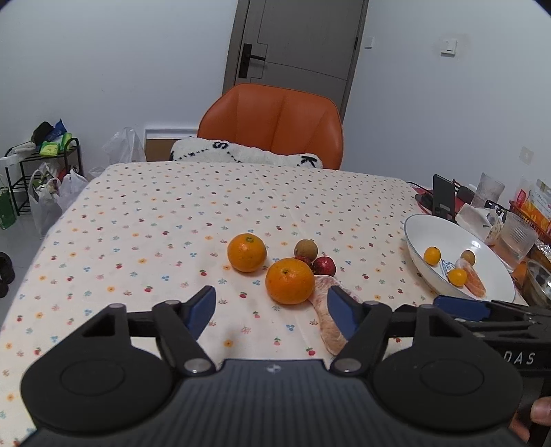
(1) Confirm or deny: the small orange at (245, 249) is wider than 9 centimetres.
Options: Yes | No
Solution: No
